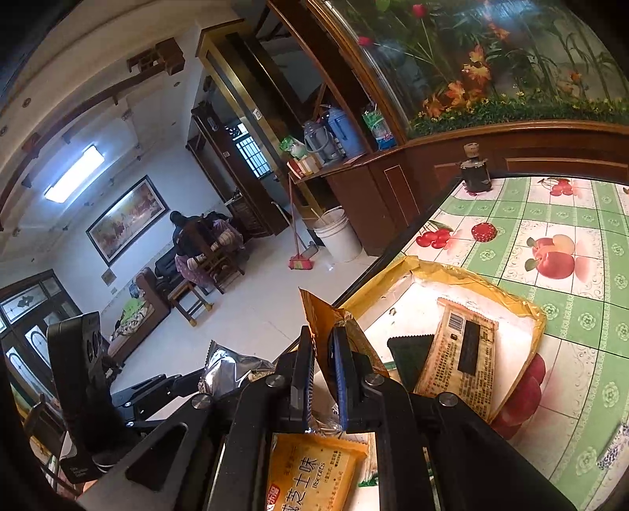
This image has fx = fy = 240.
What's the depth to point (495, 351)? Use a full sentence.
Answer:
From the viewpoint of this photo, point (495, 351) is 0.17 meters away.
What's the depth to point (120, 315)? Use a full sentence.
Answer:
From the viewpoint of this photo, point (120, 315) is 3.56 meters away.
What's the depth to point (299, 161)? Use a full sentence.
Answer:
From the viewpoint of this photo, point (299, 161) is 1.80 meters away.
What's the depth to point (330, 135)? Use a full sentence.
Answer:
From the viewpoint of this photo, point (330, 135) is 1.44 meters away.
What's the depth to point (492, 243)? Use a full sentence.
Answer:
From the viewpoint of this photo, point (492, 243) is 0.28 meters away.
